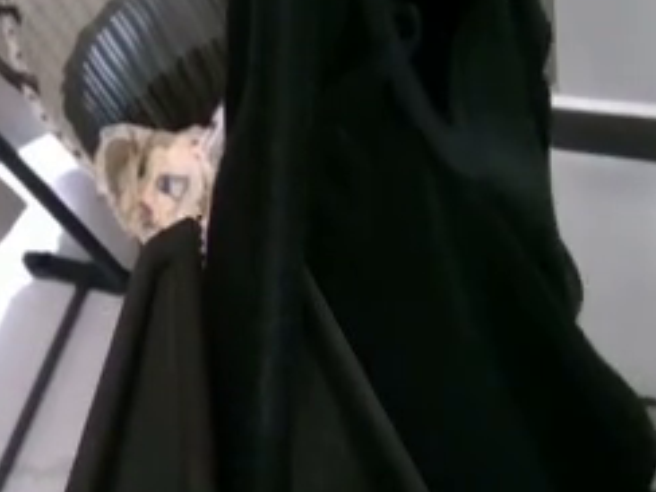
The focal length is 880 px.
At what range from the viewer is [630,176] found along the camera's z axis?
1.202m

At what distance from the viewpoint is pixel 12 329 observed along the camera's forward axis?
130.0cm

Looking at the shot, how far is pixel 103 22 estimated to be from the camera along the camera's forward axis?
3.864 feet

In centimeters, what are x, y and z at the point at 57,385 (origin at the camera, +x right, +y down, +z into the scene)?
(-40.2, 20.9, 124.3)

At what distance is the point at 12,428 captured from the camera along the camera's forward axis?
48.20 inches

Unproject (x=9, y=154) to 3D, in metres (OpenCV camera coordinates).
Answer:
(-0.378, -0.110, 0.987)

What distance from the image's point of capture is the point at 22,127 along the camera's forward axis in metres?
1.304

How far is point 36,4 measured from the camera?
105.2cm

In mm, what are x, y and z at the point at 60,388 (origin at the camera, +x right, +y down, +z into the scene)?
(-396, 212, 1240)

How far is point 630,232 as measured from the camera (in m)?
1.166

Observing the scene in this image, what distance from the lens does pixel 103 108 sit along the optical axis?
47.53 inches

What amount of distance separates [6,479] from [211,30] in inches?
28.60

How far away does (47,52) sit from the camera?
1079mm
